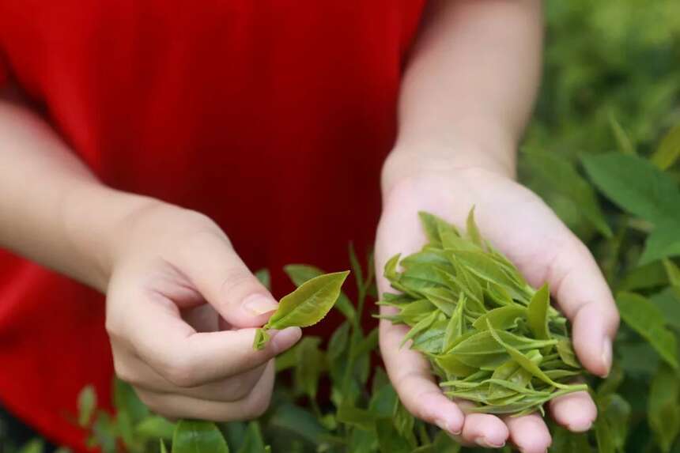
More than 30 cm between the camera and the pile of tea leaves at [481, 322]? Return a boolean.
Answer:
True
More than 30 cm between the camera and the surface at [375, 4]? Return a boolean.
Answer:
True
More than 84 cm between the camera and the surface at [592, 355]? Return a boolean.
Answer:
False
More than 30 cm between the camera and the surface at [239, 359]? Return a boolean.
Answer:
True
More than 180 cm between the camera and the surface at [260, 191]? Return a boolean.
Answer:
False
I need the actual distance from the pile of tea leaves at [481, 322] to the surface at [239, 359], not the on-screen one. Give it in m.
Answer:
Approx. 0.09 m
